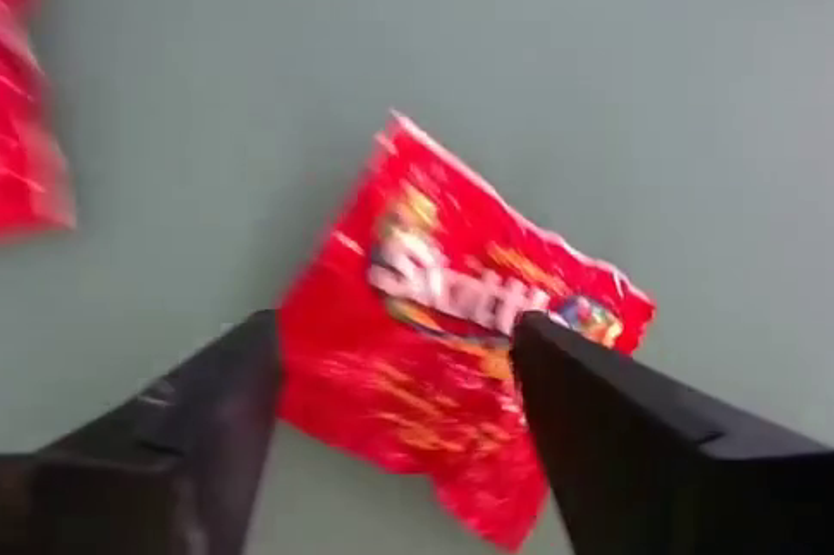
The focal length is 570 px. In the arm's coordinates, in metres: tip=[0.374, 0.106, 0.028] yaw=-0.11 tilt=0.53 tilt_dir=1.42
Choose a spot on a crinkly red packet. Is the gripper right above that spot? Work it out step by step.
Crinkly red packet: at (435, 263)
Where the gripper would land: (403, 346)
Offset right in the image ≈ 0.007 m
Offset up in the image ≈ 0.018 m
Image right, in the arm's axes = (cos(yaw), sin(yaw)) = (cos(-0.11), sin(-0.11)) = (0.994, -0.110)
Image up, in the arm's axes = (-sin(yaw), cos(yaw)) = (0.110, 0.994)
Move = offset right · image right + offset up · image up = 0.007 · (0.994, -0.110) + 0.018 · (0.110, 0.994) = (0.009, 0.017) m
Goal = tip + move = (0.374, 0.106) + (0.009, 0.017) = (0.383, 0.123) m
Distance to move = √(0.009² + 0.017²) = 0.019 m
Lined up (within 0.02 m)? 0.019 < 0.02, so yes
